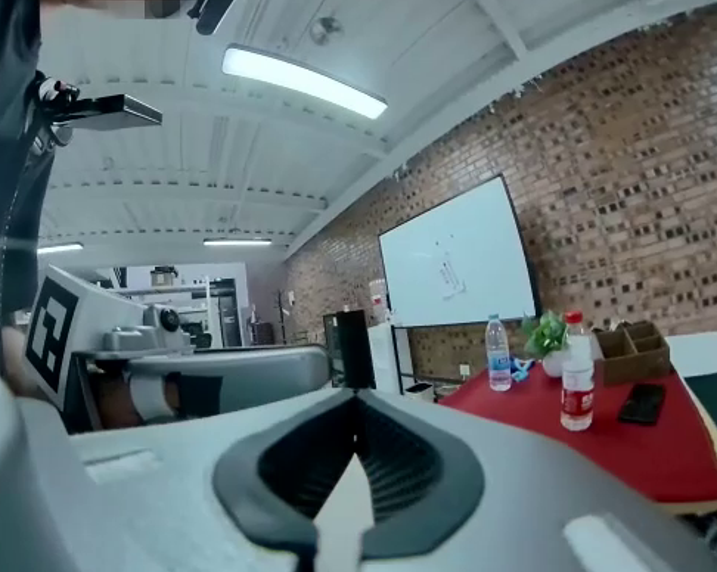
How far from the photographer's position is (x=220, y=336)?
4.611m

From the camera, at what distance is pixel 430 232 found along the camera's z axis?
1665 millimetres

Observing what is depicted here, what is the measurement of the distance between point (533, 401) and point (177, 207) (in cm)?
420.2

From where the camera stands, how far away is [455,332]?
188.7 centimetres

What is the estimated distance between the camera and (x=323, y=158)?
2.541 meters

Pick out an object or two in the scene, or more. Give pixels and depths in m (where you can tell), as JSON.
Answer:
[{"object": "red-capped bottle", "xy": [577, 378]}, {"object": "blue-capped bottle", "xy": [499, 356], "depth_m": 0.575}]

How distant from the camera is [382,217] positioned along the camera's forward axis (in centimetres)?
249.1

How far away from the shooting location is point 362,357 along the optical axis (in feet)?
8.807

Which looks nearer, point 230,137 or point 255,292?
point 230,137

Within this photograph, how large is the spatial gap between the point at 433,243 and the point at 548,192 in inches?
36.23

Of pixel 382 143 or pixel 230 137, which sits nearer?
pixel 230 137

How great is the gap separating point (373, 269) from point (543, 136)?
210.6cm

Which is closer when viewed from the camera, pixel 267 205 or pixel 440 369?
pixel 440 369

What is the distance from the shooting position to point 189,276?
4.967m

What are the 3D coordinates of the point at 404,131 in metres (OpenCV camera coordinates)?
(0.522, -1.722, 2.158)

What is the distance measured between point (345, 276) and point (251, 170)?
182.7cm

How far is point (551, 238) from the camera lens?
3.988 feet

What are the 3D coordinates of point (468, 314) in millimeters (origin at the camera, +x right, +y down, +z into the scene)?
(769, 204, 1464)
